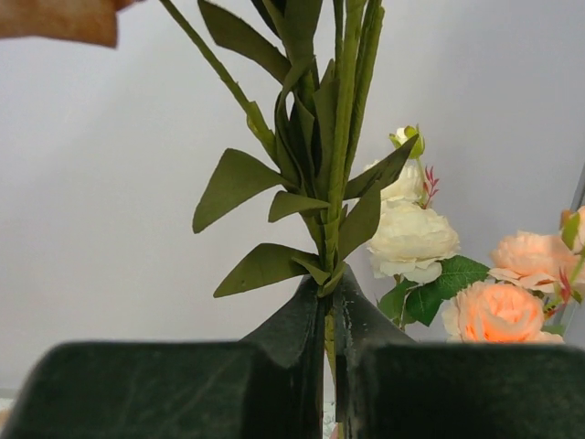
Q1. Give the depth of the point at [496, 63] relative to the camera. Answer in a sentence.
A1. I'd say 14.3 in.

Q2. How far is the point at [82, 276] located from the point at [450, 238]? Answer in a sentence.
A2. They're about 20.8 in apart.

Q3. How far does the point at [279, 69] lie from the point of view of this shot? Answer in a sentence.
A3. The depth is 4.5 in.

